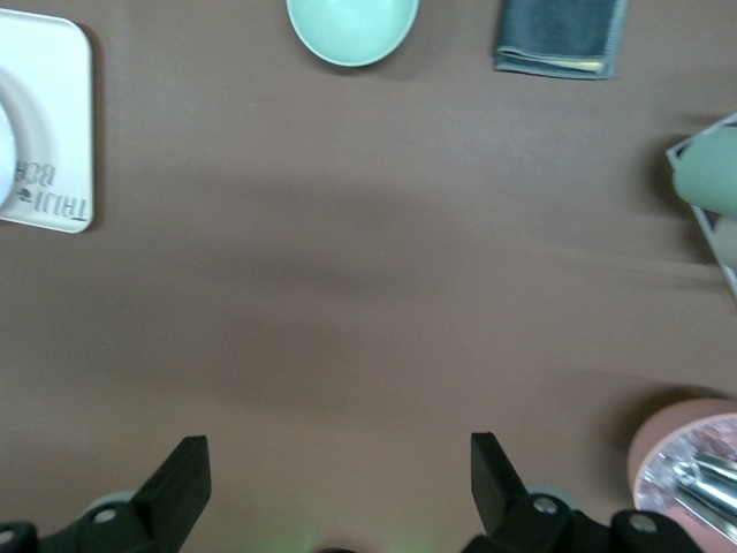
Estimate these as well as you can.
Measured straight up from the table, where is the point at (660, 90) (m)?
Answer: 0.000 m
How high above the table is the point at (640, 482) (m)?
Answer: 0.082 m
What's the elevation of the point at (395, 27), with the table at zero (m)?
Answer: 0.021 m
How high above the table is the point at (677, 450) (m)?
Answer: 0.058 m
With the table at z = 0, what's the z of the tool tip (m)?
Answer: 0.413 m
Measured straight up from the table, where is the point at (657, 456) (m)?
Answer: 0.064 m
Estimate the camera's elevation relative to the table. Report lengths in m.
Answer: 0.554 m
